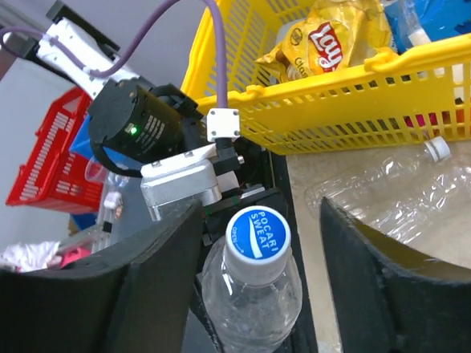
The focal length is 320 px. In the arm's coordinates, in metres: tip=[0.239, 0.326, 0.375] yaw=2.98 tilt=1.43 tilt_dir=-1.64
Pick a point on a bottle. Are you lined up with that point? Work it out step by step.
Bottle: pixel (367, 184)
Where the gripper would land if it went straight down: (260, 203)
Error right in the picture ≈ -0.031 m (measured parallel to the ground, though from here the point appears right of the landing spot)
Error up in the picture ≈ 0.169 m
Picture right, in the arm's axes = (cos(yaw), sin(yaw)) = (cos(2.98), sin(2.98)) = (-0.987, 0.161)
Picture up, in the arm's axes = (-sin(yaw), cos(yaw)) = (-0.161, -0.987)
Move = error right * picture right + error up * picture up = -0.031 * (-0.987, 0.161) + 0.169 * (-0.161, -0.987) = (0.003, -0.172) m
Goal = tip + move = (0.239, 0.326) + (0.003, -0.172) = (0.242, 0.154) m
Length of the move = sqrt(0.003^2 + (-0.172)^2) = 0.172 m
Lined up (within 0.02 m)? 0.172 >= 0.02, so no
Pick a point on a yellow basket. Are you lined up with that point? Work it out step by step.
Yellow basket: pixel (391, 100)
Where the gripper would land if it went straight down: (260, 203)
Error right in the picture ≈ 0.049 m
Error up in the picture ≈ 0.190 m
Picture right, in the arm's axes = (cos(yaw), sin(yaw)) = (cos(2.98), sin(2.98)) = (-0.987, 0.161)
Picture up, in the arm's axes = (-sin(yaw), cos(yaw)) = (-0.161, -0.987)
Move = error right * picture right + error up * picture up = 0.049 * (-0.987, 0.161) + 0.190 * (-0.161, -0.987) = (-0.079, -0.180) m
Goal = tip + move = (0.239, 0.326) + (-0.079, -0.180) = (0.160, 0.146) m
Length of the move = sqrt((-0.079)^2 + (-0.180)^2) = 0.197 m
Lined up (within 0.02 m)? 0.197 >= 0.02, so no
